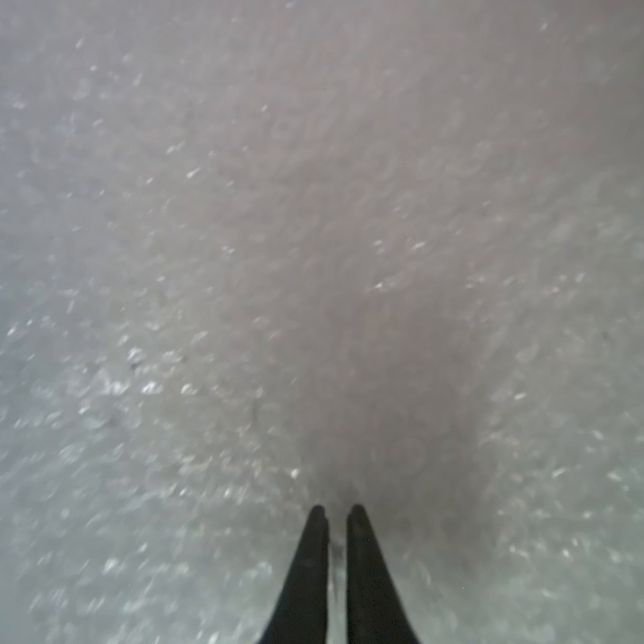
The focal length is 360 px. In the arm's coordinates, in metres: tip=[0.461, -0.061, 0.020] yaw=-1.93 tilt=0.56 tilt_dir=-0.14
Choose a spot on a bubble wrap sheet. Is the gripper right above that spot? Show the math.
Bubble wrap sheet: at (433, 262)
Going straight down, the gripper lands at: (343, 505)
Error right in the image ≈ 0.027 m
Error up in the image ≈ 0.068 m
Image right, in the arm's axes = (cos(yaw), sin(yaw)) = (cos(-1.93), sin(-1.93)) = (-0.352, -0.936)
Image up, in the arm's axes = (-sin(yaw), cos(yaw)) = (0.936, -0.352)
Move = error right * image right + error up * image up = 0.027 * (-0.352, -0.936) + 0.068 * (0.936, -0.352) = (0.054, -0.049) m
New position = tip + move = (0.461, -0.061) + (0.054, -0.049) = (0.515, -0.110) m
Length of the move = sqrt(0.054^2 + (-0.049)^2) = 0.073 m
Lined up (within 0.02 m)? 0.073 >= 0.02, so no
